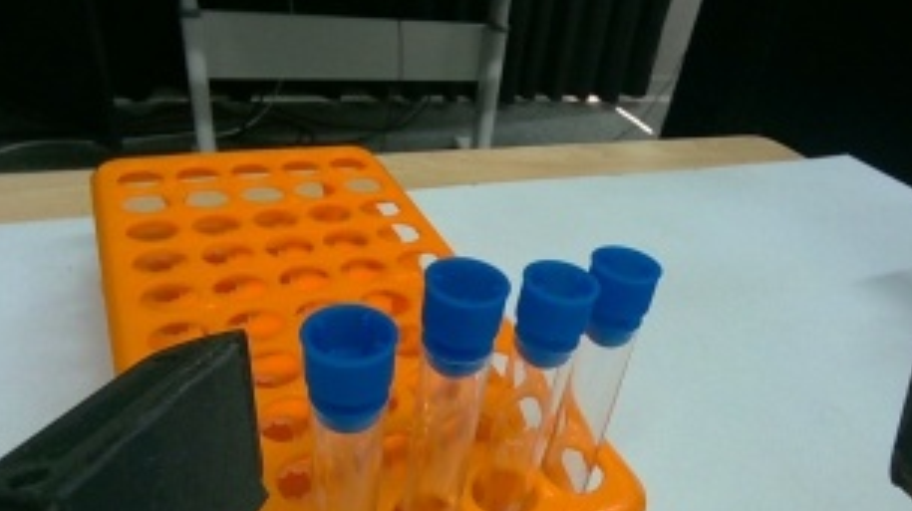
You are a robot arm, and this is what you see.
[INFO] the blue cap near (348, 333) longest visible dimension: 22 mm.
[INFO] the blue-capped tube near (467, 285) distance from the blue cap near (348, 333): 25 mm.
[INFO] the blue cap near (348, 333) width: 14 mm.
[INFO] the orange rack near (246, 237) distance from lens: 251 mm.
